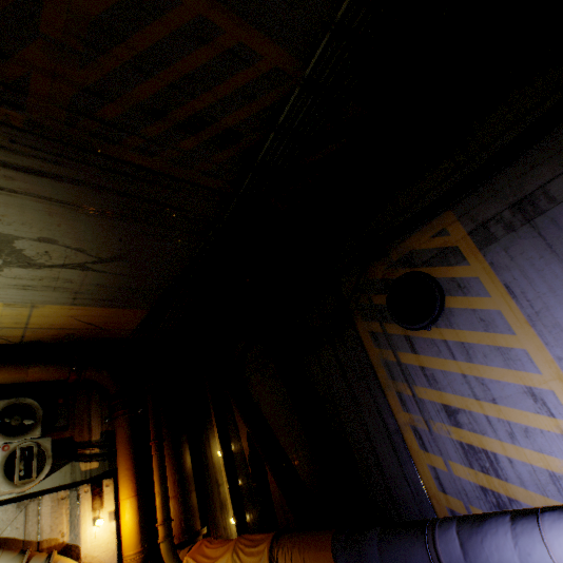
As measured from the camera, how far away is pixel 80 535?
6.21m

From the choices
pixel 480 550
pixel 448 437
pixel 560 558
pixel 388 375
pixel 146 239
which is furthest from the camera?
pixel 146 239

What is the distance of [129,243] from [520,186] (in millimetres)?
5595

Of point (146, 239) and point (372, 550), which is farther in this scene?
point (146, 239)

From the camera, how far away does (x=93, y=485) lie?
22.5ft

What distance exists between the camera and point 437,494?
4362 mm

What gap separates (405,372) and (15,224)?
5851mm

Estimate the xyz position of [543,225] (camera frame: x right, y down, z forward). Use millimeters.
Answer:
(2906, -624, 3857)

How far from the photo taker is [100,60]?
3.26 m

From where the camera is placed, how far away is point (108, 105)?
3642mm

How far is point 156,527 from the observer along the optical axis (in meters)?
7.36

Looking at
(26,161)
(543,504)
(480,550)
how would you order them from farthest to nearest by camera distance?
1. (26,161)
2. (543,504)
3. (480,550)

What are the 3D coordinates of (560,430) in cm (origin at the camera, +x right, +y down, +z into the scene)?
(286, 154, 356)

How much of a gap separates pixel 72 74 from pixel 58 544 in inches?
304

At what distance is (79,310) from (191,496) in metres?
4.68

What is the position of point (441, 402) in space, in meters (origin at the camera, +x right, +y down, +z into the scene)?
(2.06, 1.57, 4.44)

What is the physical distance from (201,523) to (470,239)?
845 centimetres

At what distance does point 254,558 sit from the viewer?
4918 millimetres

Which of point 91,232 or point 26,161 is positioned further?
point 91,232

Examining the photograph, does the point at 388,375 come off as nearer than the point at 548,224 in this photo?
No

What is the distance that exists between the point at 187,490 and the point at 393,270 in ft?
21.0

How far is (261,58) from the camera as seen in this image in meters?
3.72

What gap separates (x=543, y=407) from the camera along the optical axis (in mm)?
3683
